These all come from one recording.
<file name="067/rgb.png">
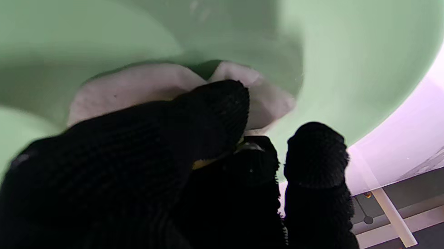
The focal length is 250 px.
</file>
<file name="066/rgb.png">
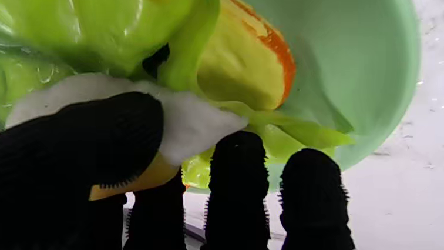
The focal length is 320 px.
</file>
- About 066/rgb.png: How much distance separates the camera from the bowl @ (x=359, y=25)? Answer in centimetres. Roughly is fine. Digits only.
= 11
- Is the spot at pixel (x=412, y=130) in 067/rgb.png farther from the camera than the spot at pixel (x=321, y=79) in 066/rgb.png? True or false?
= True.
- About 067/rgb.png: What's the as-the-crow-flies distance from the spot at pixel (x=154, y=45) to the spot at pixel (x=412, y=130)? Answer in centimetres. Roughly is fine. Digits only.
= 26
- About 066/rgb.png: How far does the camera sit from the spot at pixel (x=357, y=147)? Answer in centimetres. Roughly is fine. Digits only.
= 14
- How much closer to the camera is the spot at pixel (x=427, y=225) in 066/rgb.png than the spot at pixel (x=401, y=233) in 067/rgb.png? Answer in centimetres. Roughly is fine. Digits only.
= 25
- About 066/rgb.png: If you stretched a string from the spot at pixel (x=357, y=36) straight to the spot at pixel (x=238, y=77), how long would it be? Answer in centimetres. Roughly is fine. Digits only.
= 4
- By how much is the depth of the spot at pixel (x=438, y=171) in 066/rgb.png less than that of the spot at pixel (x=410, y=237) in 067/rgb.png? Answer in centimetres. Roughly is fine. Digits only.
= 30
